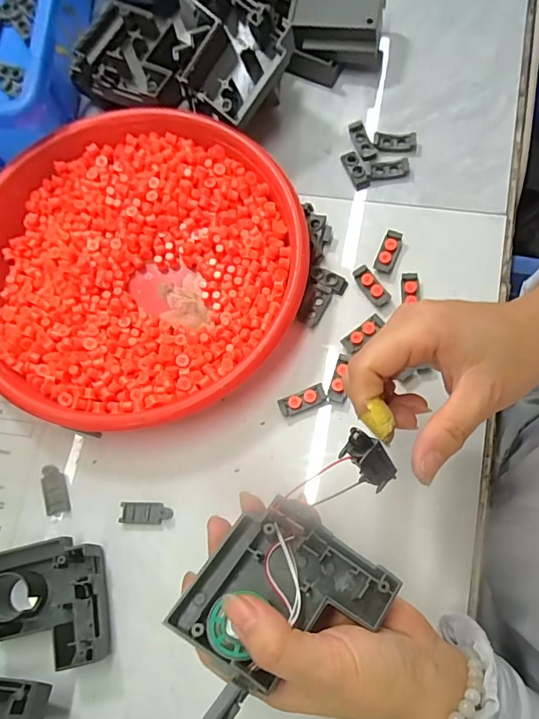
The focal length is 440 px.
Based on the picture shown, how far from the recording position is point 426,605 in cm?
24.3

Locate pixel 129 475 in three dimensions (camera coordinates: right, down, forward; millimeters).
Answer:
(-98, 89, 332)

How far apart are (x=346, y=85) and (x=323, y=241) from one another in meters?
0.155

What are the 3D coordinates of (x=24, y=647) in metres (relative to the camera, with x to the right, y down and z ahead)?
(-0.166, 0.198, 0.297)

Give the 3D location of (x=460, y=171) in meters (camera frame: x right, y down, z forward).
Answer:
(0.160, -0.147, 0.389)

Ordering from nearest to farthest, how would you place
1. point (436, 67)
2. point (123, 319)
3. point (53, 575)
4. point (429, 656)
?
point (429, 656)
point (53, 575)
point (123, 319)
point (436, 67)

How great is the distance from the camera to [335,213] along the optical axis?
393 mm

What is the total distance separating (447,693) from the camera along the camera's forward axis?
16.4 cm

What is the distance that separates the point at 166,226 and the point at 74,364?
129 millimetres

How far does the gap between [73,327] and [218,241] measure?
12.5 cm

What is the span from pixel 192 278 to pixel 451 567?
0.290m

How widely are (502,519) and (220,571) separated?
8.06 inches

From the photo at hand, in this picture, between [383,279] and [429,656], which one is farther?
[383,279]

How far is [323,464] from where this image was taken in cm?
30.7

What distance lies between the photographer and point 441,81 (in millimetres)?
432

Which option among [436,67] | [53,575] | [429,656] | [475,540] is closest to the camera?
[429,656]

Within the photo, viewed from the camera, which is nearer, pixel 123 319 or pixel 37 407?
pixel 37 407

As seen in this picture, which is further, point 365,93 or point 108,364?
point 365,93

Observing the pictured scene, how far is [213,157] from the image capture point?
0.411 m

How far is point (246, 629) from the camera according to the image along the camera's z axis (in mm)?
166

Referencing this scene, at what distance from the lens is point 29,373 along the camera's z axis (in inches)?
14.18

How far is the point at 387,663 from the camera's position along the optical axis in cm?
16.1

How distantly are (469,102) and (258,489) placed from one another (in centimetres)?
36.7
